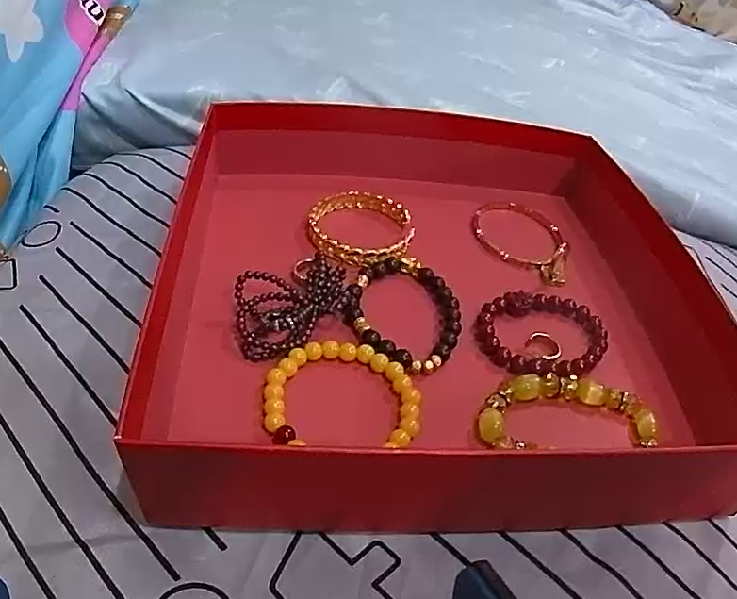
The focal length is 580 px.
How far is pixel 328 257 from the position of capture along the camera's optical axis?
293 millimetres

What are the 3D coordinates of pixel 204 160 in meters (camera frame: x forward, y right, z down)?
(0.287, -0.081, -0.074)

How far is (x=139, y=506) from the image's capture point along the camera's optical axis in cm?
17.6

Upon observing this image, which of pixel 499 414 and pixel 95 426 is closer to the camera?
pixel 95 426

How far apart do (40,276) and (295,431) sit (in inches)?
6.35

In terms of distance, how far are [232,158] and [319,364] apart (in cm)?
16.6

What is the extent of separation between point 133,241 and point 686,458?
27.3 cm

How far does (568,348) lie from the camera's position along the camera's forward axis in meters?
0.265

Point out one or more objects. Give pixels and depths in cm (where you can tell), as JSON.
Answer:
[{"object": "red box", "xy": [452, 485], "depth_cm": 16.1}, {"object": "dark red bead bracelet", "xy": [537, 329]}, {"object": "dark bead chain", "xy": [282, 311]}, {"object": "black bead bracelet", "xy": [404, 316]}, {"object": "amber bead bracelet", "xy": [565, 406]}, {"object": "yellow bead bracelet", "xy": [343, 391]}]

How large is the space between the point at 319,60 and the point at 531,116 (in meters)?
0.159

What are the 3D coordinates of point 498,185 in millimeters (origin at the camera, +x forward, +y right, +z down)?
(370, 86, -75)

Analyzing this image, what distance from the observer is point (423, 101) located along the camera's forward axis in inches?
14.93

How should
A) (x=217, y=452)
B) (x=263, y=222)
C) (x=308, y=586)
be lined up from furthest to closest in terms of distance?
(x=263, y=222), (x=308, y=586), (x=217, y=452)

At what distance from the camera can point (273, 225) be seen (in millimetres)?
308

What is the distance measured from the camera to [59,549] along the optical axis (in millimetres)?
157

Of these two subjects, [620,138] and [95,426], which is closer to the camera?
[95,426]

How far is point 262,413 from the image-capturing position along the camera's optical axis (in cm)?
20.9

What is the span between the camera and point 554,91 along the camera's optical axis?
457mm
